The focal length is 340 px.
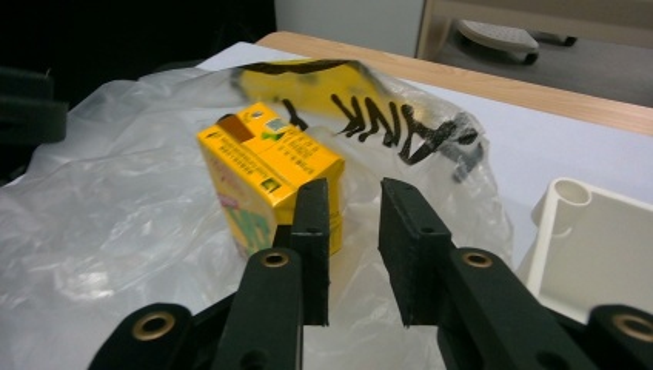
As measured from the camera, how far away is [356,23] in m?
1.38

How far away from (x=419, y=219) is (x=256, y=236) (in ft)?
0.37

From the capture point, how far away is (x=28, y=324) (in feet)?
0.66

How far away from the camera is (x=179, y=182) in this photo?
281mm

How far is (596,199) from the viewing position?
0.550ft

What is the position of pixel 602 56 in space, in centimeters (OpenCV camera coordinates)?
(138.8, -64.3, 166.5)

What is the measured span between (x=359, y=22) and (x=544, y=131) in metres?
1.22

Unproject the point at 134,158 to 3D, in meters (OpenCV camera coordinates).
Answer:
(-0.170, -0.024, 0.296)

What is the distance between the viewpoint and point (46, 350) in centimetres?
19.2

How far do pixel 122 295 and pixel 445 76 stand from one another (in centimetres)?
42.3

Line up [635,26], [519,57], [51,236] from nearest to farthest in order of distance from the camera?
[51,236]
[635,26]
[519,57]

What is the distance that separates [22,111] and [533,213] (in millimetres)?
270

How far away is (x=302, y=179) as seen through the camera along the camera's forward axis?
138 mm

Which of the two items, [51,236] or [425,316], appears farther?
[51,236]

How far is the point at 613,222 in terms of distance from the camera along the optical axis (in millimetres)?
169

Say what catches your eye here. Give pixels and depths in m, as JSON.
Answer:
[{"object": "carton", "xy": [265, 174], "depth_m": 0.140}]

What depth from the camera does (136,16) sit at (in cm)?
88.9

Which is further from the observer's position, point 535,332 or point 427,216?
point 427,216
